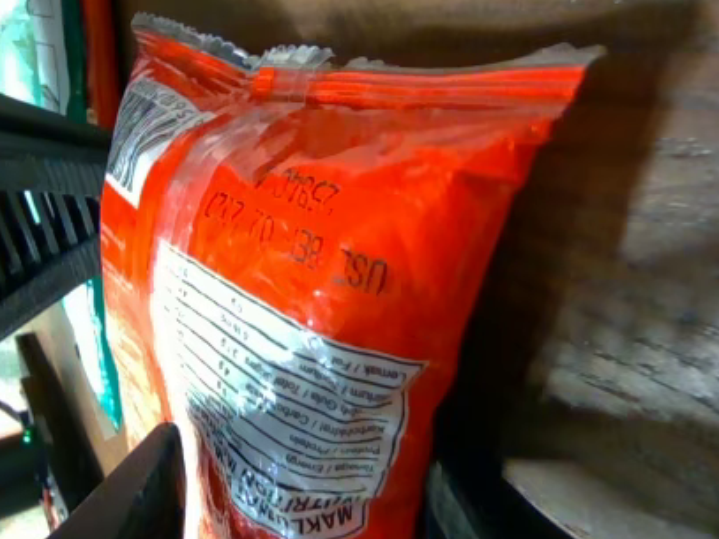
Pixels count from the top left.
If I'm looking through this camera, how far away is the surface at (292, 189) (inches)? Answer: Approximately 2.7 inches
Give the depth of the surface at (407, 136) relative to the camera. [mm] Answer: Approximately 69 millimeters
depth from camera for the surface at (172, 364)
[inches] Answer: Approximately 3.3 inches
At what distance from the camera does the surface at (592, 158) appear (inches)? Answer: Approximately 2.6 inches
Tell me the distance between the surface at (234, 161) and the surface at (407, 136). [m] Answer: Approximately 0.025 meters
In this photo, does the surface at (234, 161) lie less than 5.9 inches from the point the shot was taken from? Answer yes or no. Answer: Yes
